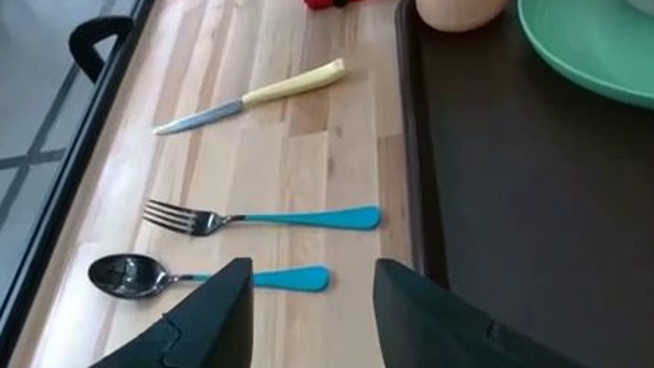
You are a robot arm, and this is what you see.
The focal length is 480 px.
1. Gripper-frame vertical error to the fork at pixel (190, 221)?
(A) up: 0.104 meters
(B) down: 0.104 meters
B
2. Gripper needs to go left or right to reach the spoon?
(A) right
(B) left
B
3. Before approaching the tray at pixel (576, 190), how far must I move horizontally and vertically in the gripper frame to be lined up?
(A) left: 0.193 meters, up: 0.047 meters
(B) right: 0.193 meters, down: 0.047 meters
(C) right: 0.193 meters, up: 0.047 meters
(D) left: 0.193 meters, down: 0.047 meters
B
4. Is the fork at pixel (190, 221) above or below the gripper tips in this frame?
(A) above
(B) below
A
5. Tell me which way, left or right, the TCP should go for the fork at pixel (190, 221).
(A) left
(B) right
A
